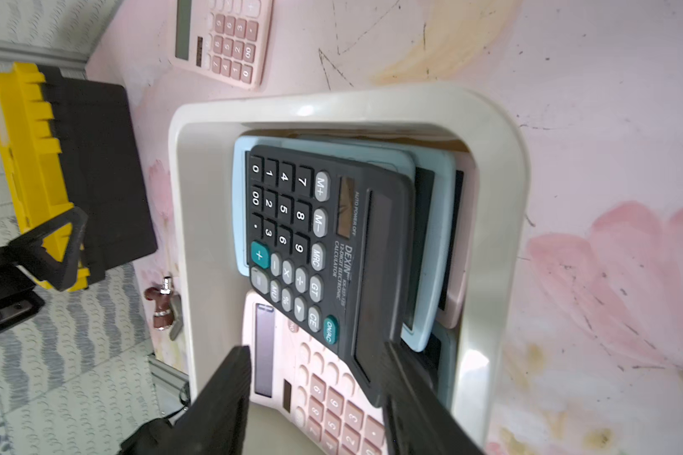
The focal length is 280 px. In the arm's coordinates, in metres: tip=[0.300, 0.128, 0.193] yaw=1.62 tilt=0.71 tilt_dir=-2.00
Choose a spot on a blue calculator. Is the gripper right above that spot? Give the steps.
Blue calculator: pixel (444, 239)
Spot straight below the gripper: (385, 290)
Gap right in the image ≈ 0.018 m
Gap up in the image ≈ 0.020 m
Image right, in the arm's axes = (cos(yaw), sin(yaw)) = (cos(1.62), sin(1.62)) = (-0.049, 0.999)
Image up, in the arm's axes = (-sin(yaw), cos(yaw)) = (-0.999, -0.049)
Move = gap right × image right + gap up × image up = 0.018 × (-0.049, 0.999) + 0.020 × (-0.999, -0.049) = (-0.021, 0.017) m
Goal = tip + move = (0.300, 0.128) + (-0.021, 0.017) = (0.279, 0.145) m
Length of the move = √((-0.021)² + 0.017²) = 0.027 m
Lined up (within 0.02 m)? 0.027 ≥ 0.02, so no
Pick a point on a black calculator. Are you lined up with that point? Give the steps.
Black calculator: pixel (305, 232)
Spot straight below the gripper: (385, 290)
Gap right in the image ≈ -0.063 m
Gap up in the image ≈ 0.015 m
Image right, in the arm's axes = (cos(yaw), sin(yaw)) = (cos(1.62), sin(1.62)) = (-0.049, 0.999)
Image up, in the arm's axes = (-sin(yaw), cos(yaw)) = (-0.999, -0.049)
Move = gap right × image right + gap up × image up = -0.063 × (-0.049, 0.999) + 0.015 × (-0.999, -0.049) = (-0.012, -0.064) m
Goal = tip + move = (0.300, 0.128) + (-0.012, -0.064) = (0.288, 0.064) m
Length of the move = √((-0.012)² + (-0.064)²) = 0.065 m
Lined up (within 0.02 m)? 0.065 ≥ 0.02, so no
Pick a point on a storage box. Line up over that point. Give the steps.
Storage box: pixel (347, 104)
Spot straight below the gripper: (385, 290)
Gap right in the image ≈ -0.010 m
Gap up in the image ≈ 0.083 m
Image right, in the arm's axes = (cos(yaw), sin(yaw)) = (cos(1.62), sin(1.62)) = (-0.049, 0.999)
Image up, in the arm's axes = (-sin(yaw), cos(yaw)) = (-0.999, -0.049)
Move = gap right × image right + gap up × image up = -0.010 × (-0.049, 0.999) + 0.083 × (-0.999, -0.049) = (-0.082, -0.014) m
Goal = tip + move = (0.300, 0.128) + (-0.082, -0.014) = (0.218, 0.114) m
Length of the move = √((-0.082)² + (-0.014)²) = 0.083 m
Lined up before moving (within 0.02 m)? 0.083 ≥ 0.02, so no
